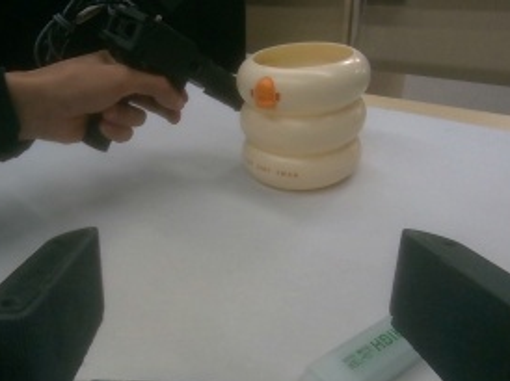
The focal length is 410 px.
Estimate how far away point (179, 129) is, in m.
0.475
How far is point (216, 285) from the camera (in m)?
0.257
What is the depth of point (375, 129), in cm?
42.2
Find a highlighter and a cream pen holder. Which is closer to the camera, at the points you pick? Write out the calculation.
Highlighter: pixel (343, 378), depth ≈ 17.8 cm
Cream pen holder: pixel (302, 78), depth ≈ 28.2 cm
Depths: 17.8 < 28.2
Answer: highlighter
